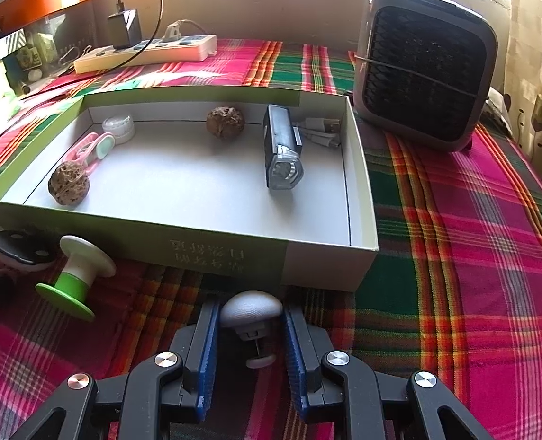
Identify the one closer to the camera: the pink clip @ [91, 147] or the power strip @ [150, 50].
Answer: In the depth comparison of the pink clip @ [91, 147] and the power strip @ [150, 50], the closer one is the pink clip.
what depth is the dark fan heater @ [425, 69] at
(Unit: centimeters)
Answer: Along the camera's viewing axis, the dark fan heater @ [425, 69] is 18.3 cm out.
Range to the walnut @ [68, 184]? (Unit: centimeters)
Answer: The camera is separated from the walnut @ [68, 184] by 15.3 cm.
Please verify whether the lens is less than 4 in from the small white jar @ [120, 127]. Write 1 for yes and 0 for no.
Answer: 0
